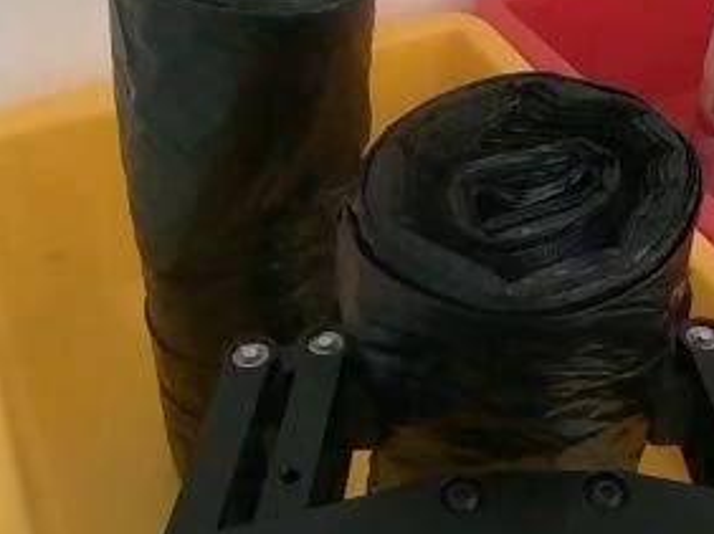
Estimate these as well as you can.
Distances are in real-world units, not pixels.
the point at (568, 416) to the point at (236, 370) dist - 0.049 m
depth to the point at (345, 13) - 0.162 m
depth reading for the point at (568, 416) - 0.139 m
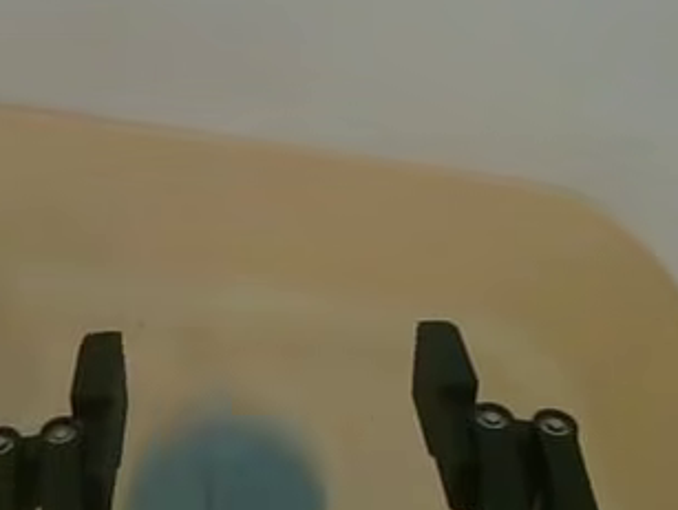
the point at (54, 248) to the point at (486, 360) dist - 0.181 m
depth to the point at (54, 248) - 0.326 m
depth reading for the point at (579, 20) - 0.286 m
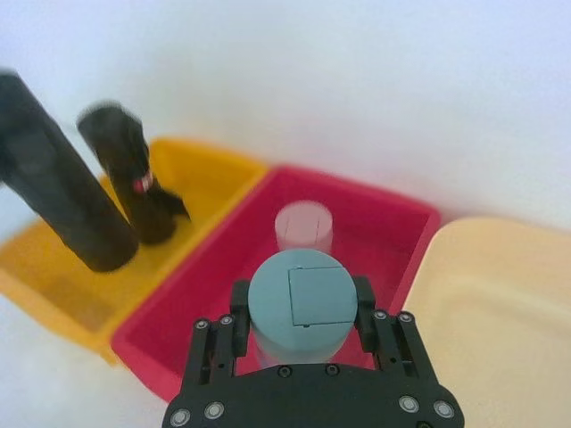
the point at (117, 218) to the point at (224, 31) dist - 0.202 m
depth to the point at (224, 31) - 0.327 m
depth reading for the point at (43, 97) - 0.612 m
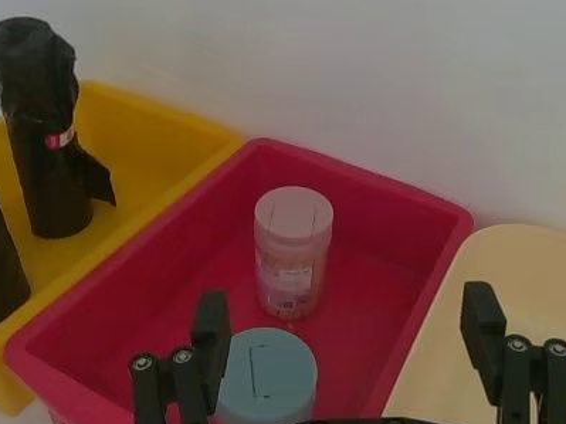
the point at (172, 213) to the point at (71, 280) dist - 0.076 m
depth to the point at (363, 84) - 0.381 m
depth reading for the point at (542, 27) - 0.302 m
